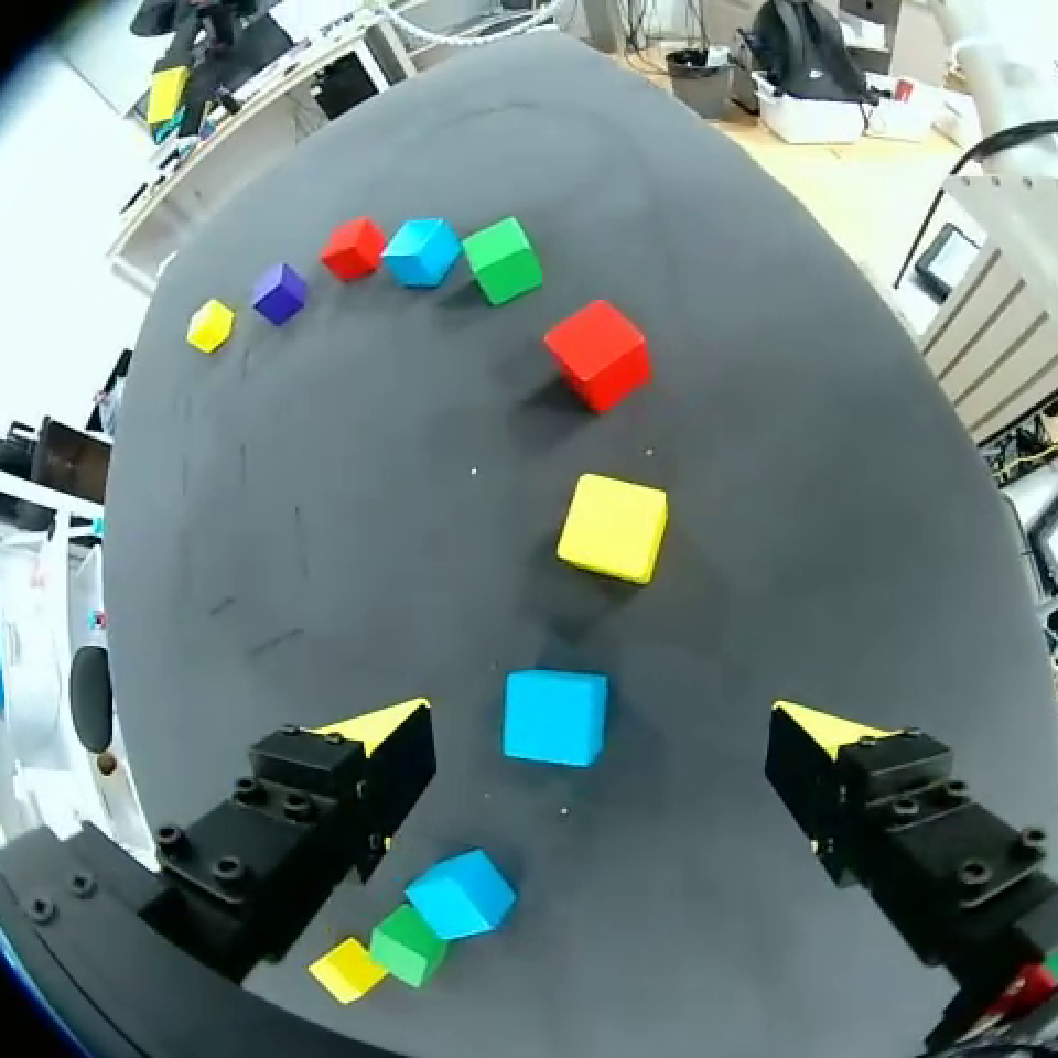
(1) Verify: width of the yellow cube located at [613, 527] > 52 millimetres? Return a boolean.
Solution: false
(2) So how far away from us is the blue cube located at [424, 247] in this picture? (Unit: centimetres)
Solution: 20.2 centimetres
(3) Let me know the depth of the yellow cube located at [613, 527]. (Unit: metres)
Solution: 0.154 metres
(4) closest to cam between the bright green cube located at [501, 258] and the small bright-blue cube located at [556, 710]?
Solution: the small bright-blue cube
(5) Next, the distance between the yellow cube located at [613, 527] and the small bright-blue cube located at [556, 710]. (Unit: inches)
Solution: 2.5 inches
